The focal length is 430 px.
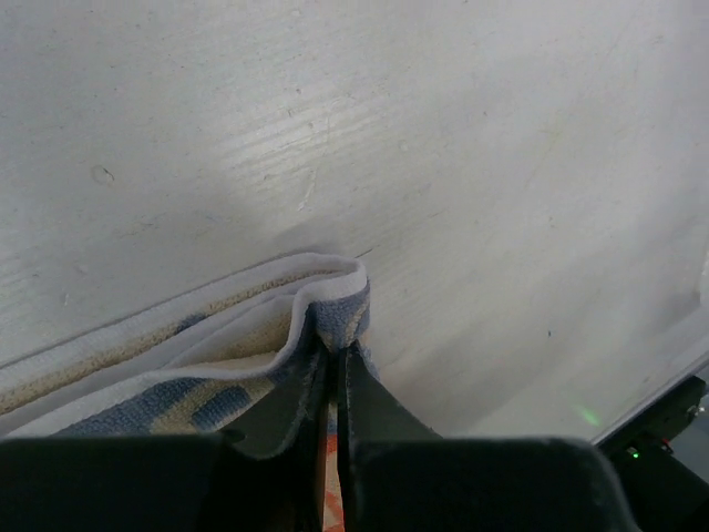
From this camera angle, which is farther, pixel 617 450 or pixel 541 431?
pixel 617 450

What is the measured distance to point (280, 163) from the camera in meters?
0.126

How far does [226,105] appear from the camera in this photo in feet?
0.367

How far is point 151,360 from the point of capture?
0.431ft

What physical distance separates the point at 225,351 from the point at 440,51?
0.383 feet

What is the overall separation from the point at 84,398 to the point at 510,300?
17.5 cm

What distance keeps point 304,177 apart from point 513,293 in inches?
4.89

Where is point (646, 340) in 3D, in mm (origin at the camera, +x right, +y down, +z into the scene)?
(205, 51, 307)

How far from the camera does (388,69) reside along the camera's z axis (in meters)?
0.127

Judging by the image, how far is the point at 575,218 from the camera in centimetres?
20.2

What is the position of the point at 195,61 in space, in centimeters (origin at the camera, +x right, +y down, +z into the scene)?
(-4.1, -5.1, 10.4)

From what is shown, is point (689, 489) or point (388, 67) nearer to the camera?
point (388, 67)

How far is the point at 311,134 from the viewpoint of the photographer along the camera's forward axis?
12.6cm

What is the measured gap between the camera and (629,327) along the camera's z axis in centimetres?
28.4

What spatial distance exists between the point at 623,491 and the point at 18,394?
40.6 cm

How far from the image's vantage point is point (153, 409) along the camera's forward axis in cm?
13.2

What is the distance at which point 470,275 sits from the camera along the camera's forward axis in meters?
0.187

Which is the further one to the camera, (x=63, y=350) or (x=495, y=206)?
(x=495, y=206)

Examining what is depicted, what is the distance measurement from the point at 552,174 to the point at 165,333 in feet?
0.524

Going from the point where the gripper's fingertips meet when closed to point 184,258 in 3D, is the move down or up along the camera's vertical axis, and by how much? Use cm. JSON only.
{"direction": "up", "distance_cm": 2.8}

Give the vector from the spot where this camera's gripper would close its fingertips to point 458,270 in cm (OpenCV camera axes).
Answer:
(4.9, -2.4, 3.3)

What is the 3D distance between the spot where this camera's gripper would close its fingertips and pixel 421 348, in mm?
59

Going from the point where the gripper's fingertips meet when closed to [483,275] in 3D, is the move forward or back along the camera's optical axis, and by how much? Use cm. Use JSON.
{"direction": "forward", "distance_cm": 4.2}

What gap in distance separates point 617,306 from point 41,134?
28.7cm

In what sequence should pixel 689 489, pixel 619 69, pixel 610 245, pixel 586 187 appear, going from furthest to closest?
pixel 689 489 → pixel 610 245 → pixel 586 187 → pixel 619 69

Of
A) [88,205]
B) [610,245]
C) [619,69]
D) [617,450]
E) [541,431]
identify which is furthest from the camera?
[617,450]

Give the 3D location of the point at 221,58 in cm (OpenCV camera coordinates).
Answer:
(-3.5, -5.2, 10.6)
